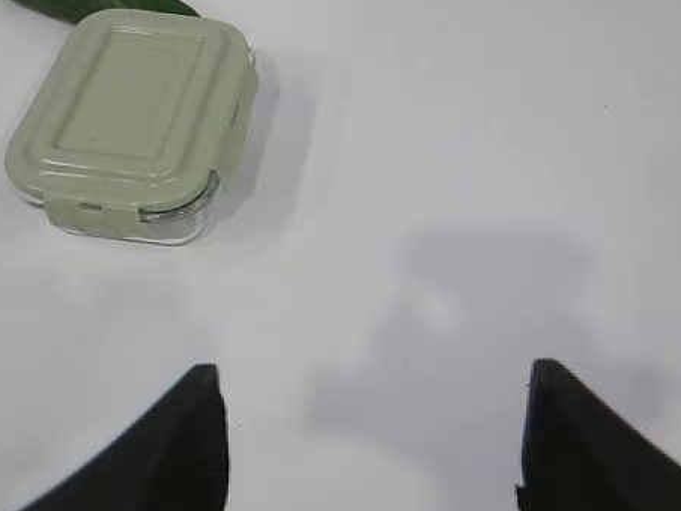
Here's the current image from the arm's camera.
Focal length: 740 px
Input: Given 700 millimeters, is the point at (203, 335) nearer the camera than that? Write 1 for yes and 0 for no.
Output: 1
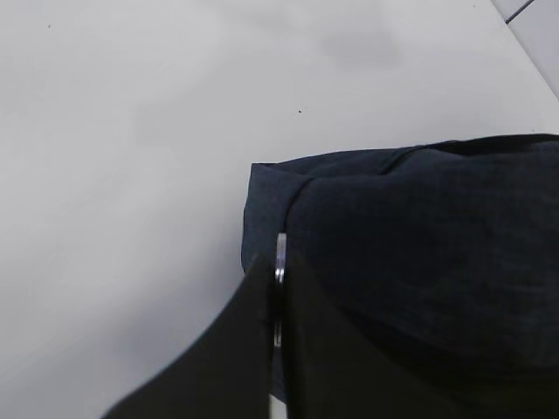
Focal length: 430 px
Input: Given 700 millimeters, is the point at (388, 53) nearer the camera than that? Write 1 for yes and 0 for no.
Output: 1
